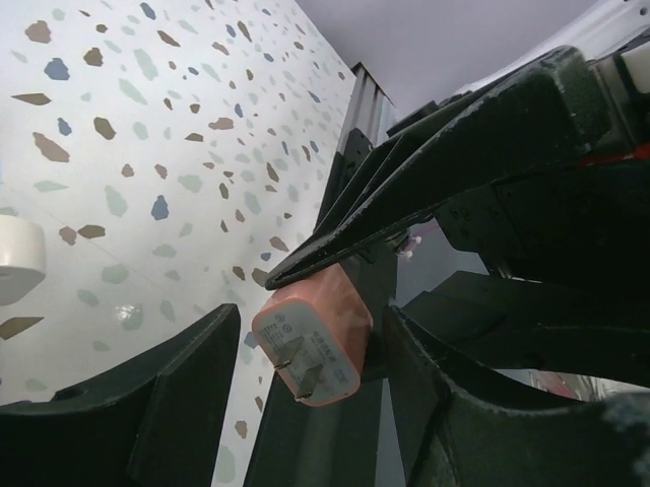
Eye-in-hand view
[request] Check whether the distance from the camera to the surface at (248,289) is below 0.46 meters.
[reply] yes
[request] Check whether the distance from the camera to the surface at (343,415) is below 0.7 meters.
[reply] yes
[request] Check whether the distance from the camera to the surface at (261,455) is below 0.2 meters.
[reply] no
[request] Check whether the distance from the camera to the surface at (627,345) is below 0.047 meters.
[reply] no
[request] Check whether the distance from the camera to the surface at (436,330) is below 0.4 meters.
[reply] yes
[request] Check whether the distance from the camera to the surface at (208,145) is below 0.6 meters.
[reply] yes
